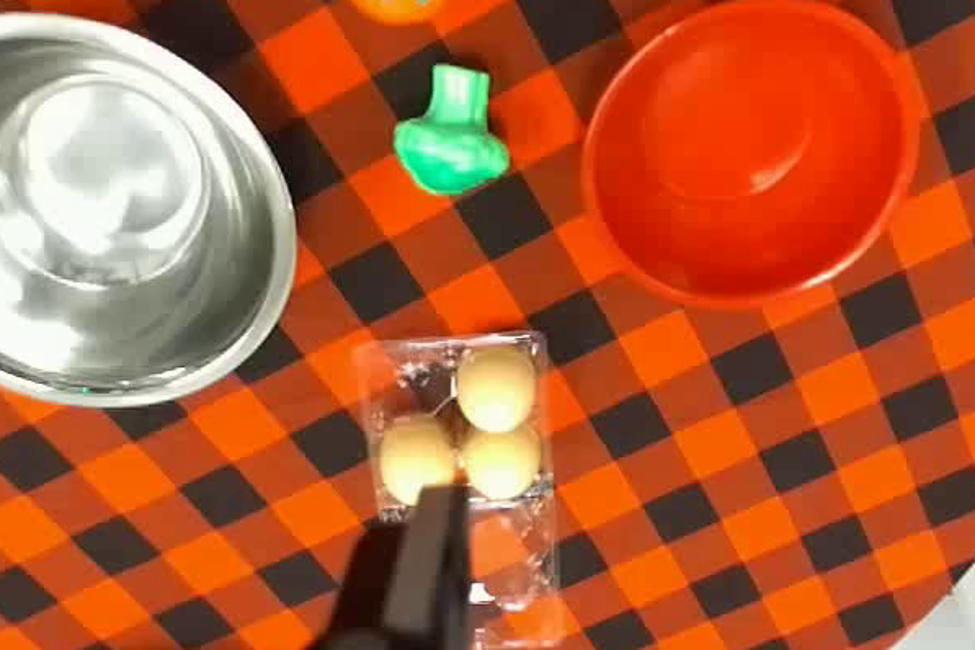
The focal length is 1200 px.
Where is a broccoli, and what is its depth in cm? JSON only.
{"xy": [453, 129], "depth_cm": 56.4}
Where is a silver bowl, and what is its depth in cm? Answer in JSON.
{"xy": [69, 213], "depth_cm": 59.6}
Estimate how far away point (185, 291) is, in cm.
60.3
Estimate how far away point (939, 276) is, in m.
0.671
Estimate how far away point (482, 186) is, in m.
0.623
